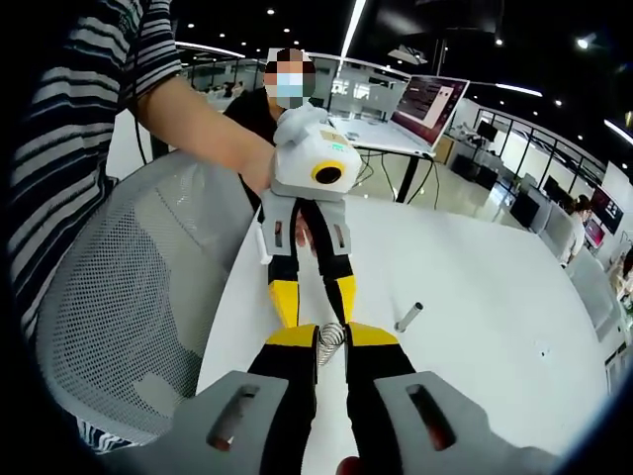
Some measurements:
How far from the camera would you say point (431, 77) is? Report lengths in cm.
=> 46.9cm.
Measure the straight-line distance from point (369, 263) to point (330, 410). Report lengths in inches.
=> 9.3in.
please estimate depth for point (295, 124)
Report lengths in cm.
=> 15.6cm.
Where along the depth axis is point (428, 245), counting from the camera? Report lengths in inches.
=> 16.1in.
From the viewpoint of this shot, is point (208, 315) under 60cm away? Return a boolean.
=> True
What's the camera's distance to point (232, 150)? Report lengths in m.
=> 0.223m.
